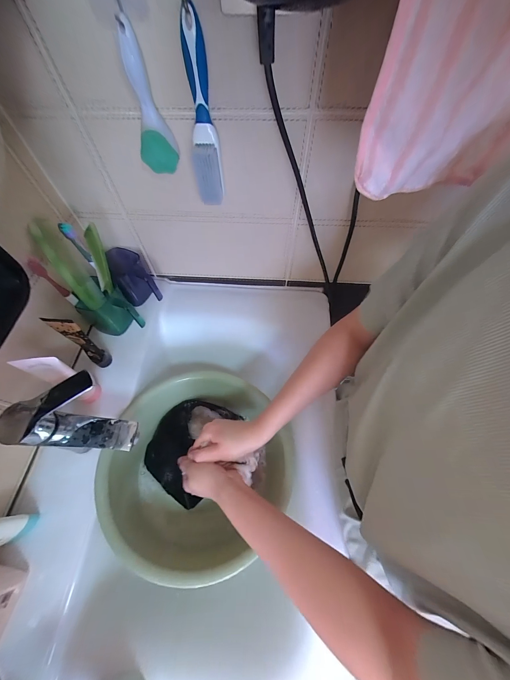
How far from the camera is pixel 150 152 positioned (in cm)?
33.4

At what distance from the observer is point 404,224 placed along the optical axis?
1.433 ft

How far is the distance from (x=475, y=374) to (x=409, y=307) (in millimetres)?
97

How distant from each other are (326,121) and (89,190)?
1.232ft

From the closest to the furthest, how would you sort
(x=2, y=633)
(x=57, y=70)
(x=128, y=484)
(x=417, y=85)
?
(x=417, y=85), (x=57, y=70), (x=2, y=633), (x=128, y=484)

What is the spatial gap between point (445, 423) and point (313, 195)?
14.15 inches

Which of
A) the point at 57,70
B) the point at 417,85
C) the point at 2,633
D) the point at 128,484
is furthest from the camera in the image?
the point at 128,484

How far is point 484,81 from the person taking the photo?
0.514 feet

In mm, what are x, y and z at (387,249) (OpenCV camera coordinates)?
(243, -169, 482)

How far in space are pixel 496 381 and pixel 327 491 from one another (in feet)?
1.067

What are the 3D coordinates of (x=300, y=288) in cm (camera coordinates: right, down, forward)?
(10.3, -12.2, 59.6)

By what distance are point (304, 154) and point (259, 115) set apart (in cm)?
7.6

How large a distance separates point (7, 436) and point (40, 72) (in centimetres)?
42.9

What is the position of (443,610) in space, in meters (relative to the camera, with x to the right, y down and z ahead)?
(0.148, 0.213, 0.215)

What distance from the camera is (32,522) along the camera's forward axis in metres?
0.380

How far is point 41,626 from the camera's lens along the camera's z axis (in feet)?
1.128

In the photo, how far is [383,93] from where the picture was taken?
0.156 metres

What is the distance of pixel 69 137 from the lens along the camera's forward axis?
34.8 centimetres

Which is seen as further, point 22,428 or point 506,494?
point 22,428

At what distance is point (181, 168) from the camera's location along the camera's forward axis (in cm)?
37.5

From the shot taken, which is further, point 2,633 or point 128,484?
point 128,484

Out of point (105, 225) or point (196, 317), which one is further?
point (196, 317)

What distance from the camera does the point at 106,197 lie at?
42.5cm
